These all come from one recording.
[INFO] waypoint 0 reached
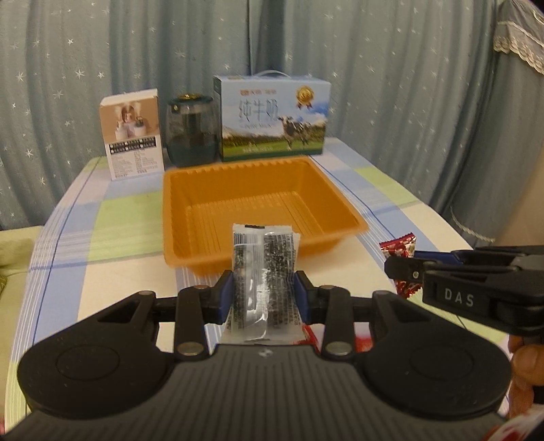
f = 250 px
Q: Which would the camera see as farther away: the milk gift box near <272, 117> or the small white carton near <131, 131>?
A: The milk gift box.
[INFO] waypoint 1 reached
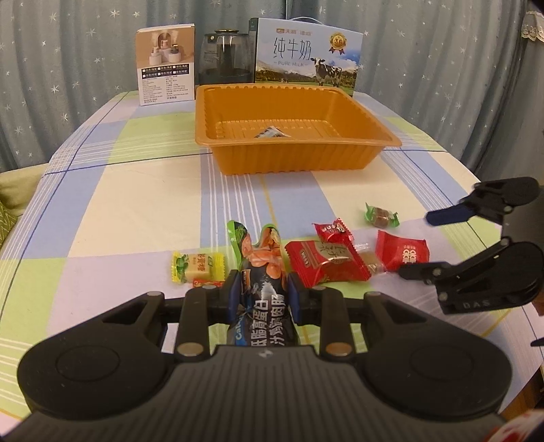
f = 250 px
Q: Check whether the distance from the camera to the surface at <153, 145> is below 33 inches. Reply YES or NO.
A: YES.
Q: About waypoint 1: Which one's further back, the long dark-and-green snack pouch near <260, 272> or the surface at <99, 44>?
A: The surface at <99, 44>.
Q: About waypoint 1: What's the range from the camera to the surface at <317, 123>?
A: 17.7 inches.
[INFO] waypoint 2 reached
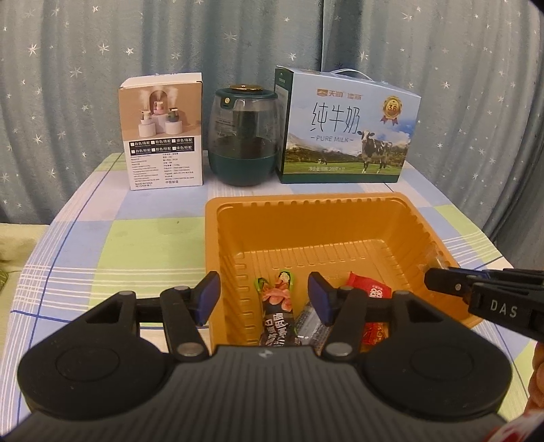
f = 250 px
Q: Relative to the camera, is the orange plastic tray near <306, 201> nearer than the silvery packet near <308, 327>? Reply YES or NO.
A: NO.
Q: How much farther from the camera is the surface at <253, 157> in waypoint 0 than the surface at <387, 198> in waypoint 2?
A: 11.6 inches.
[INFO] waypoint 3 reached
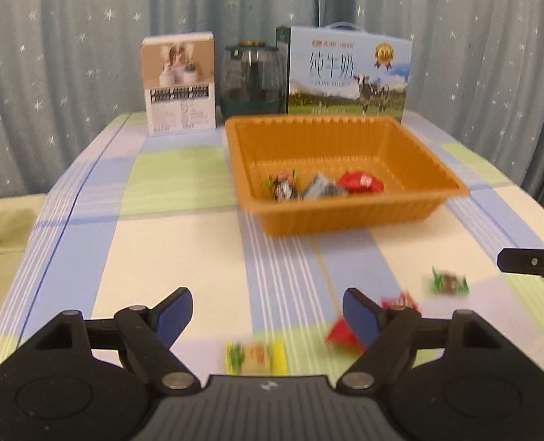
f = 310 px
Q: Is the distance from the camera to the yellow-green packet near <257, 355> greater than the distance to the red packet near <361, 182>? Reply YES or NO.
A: NO.
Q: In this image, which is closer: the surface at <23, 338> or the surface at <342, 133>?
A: The surface at <23, 338>.
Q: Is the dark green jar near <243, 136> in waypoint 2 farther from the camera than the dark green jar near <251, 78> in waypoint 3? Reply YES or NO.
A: NO.
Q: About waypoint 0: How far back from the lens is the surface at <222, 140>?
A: 22.0 inches.
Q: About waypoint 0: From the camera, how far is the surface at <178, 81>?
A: 26.6 inches.
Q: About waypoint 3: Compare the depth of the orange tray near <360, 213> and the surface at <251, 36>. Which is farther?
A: The surface at <251, 36>.
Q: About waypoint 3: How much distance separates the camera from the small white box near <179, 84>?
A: 19.7 inches.
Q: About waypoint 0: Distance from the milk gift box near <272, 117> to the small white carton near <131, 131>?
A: 12.7 inches.
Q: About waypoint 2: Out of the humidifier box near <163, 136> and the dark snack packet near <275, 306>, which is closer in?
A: The dark snack packet.
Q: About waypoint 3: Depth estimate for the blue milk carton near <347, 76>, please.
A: 21.7 inches.
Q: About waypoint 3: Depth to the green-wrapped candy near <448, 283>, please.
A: 10.3 inches.
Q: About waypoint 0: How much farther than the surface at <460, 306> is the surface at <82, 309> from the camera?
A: 6.3 inches.
